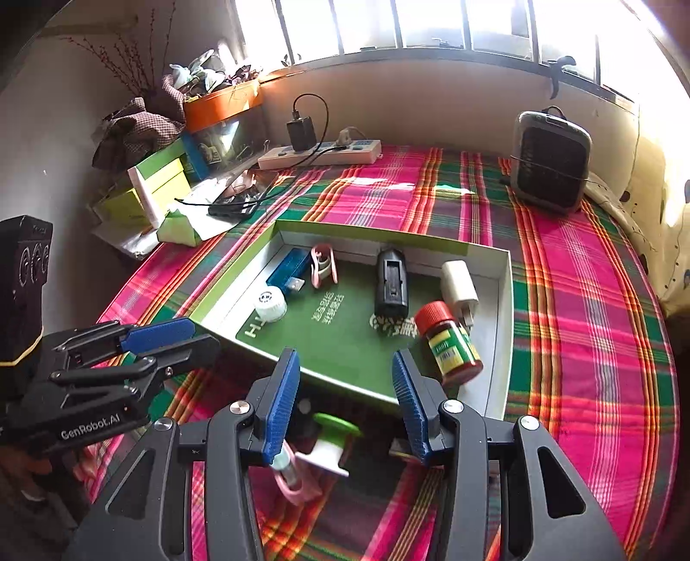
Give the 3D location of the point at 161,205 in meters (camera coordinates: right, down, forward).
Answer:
(-0.410, -0.190, 0.476)

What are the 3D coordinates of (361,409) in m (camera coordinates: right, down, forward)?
(0.013, 0.081, 0.167)

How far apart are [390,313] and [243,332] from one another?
0.129 m

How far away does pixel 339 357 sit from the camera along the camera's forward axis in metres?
0.196

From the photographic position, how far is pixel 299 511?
12.3 cm

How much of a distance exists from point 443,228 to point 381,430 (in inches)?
8.79

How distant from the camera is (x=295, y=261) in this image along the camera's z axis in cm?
25.7

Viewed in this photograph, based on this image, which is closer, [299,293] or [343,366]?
[343,366]

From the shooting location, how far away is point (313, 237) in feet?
0.911

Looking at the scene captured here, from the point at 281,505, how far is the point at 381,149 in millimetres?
571

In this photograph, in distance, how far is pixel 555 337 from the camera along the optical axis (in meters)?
0.167

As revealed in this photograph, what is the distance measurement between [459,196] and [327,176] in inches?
8.79

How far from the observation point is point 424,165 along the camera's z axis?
16.11 inches

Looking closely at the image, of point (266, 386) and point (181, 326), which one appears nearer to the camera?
point (266, 386)

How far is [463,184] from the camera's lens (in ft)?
1.144

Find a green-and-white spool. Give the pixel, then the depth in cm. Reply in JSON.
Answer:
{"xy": [334, 439], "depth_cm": 13.6}

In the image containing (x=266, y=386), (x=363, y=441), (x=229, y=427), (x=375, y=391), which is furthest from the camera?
(x=375, y=391)

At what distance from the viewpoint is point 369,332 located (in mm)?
207
